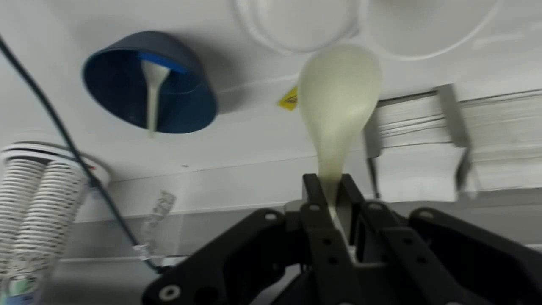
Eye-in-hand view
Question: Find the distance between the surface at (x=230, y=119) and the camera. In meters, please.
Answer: ~0.587 m

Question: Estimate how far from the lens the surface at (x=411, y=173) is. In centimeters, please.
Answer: ~50.2 cm

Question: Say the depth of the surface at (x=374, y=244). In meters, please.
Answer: ~0.109 m

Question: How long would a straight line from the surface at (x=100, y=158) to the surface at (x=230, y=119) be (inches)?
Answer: ~14.9 in

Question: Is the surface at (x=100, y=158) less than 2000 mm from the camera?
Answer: yes

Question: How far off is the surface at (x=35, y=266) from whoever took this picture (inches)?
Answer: ~23.8 in

